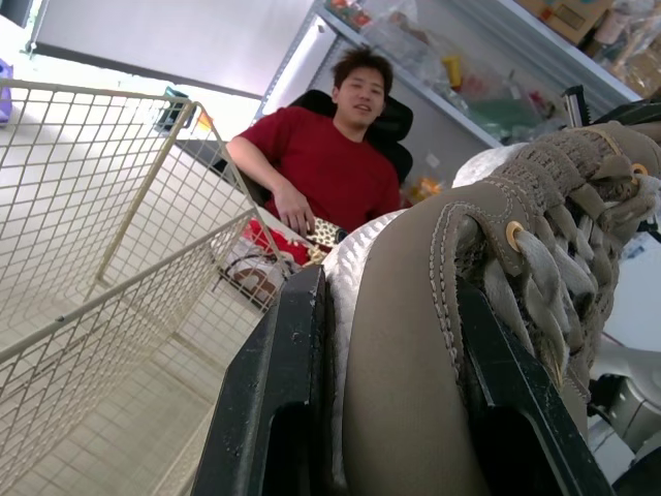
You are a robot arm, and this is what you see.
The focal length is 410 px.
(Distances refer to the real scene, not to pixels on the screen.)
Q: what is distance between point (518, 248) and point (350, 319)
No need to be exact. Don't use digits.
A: forty-three millimetres
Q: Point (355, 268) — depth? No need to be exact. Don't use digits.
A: eighty-four millimetres
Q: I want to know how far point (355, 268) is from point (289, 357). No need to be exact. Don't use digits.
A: twenty-six millimetres
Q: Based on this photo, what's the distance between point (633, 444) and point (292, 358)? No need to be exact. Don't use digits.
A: four hundred eight millimetres
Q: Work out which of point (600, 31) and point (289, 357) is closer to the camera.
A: point (289, 357)
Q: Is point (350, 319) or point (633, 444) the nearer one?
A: point (350, 319)
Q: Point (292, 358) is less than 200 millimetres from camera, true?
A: yes
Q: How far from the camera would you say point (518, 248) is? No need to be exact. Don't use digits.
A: ninety millimetres
